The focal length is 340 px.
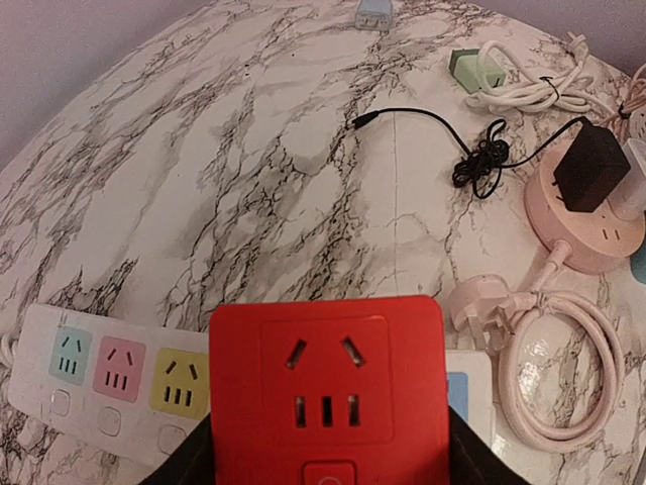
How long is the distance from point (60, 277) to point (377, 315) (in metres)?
0.28

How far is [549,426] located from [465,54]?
0.32m

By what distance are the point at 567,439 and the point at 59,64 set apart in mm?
662

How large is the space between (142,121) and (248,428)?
1.104ft

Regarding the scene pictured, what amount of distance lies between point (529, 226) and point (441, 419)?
0.641ft

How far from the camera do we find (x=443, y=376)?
75mm

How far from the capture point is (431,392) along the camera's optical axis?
0.242ft

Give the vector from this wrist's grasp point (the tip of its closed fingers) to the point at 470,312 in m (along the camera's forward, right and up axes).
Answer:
(0.074, 0.073, 0.020)

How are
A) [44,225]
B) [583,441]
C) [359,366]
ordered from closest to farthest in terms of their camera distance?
1. [359,366]
2. [583,441]
3. [44,225]

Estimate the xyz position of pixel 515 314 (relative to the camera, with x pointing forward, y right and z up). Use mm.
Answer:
(178, 109, -38)

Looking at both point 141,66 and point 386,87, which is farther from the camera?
point 141,66

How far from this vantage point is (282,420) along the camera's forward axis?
73 millimetres

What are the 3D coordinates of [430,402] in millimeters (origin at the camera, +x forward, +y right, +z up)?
(73, 24, -36)

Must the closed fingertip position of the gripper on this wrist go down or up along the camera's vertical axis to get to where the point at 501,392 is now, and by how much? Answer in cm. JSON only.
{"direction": "down", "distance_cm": 2.6}

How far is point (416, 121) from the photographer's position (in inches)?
10.63

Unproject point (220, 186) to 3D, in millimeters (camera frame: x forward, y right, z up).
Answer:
(250, -83, 48)

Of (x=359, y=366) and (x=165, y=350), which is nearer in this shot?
(x=359, y=366)

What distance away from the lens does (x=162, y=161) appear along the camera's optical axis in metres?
0.27

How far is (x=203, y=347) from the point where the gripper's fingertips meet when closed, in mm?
96

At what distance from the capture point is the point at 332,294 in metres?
0.20

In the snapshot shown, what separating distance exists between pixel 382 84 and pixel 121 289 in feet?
0.94

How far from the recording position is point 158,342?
0.17 meters

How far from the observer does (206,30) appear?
39.1 cm

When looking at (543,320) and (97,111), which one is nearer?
(543,320)

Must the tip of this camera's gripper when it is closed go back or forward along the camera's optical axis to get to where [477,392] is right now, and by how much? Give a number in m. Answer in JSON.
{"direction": "forward", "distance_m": 0.051}

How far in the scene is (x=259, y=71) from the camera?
0.32 m

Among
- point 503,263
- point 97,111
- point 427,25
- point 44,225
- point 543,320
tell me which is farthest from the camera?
point 427,25
